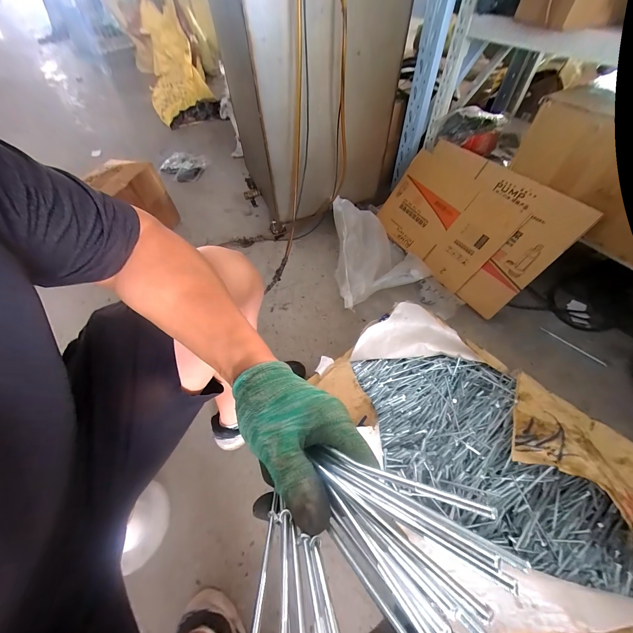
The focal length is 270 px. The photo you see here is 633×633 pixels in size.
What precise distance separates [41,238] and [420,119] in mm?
1291

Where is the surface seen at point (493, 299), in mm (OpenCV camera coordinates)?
(572, -56, 863)

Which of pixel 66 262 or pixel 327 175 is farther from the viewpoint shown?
pixel 327 175

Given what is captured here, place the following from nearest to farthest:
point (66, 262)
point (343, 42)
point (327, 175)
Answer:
point (66, 262) < point (343, 42) < point (327, 175)

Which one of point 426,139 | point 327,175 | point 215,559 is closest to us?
point 215,559

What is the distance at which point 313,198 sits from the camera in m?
1.028

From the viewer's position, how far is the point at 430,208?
3.330 ft

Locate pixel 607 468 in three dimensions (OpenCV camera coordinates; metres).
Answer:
(0.496, 0.259, 0.455)

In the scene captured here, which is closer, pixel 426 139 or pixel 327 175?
pixel 327 175

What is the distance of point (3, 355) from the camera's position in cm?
19.1

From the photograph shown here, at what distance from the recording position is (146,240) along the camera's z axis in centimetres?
28.7

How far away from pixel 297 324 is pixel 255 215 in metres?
0.649

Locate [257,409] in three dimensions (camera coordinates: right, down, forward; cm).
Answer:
(-4.5, 7.1, 20.3)

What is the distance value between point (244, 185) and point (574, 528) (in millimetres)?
1657

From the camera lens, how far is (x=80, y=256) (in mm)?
242

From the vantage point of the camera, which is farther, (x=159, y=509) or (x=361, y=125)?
(x=361, y=125)

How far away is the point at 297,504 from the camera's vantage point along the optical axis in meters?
0.162

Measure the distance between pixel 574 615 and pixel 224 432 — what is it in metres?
0.677

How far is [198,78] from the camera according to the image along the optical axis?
2.046 meters

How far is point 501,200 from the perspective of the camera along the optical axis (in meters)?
0.834

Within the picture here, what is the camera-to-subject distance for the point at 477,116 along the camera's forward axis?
0.947 meters

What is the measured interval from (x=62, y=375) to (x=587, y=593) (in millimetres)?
768

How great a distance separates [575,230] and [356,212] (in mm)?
674
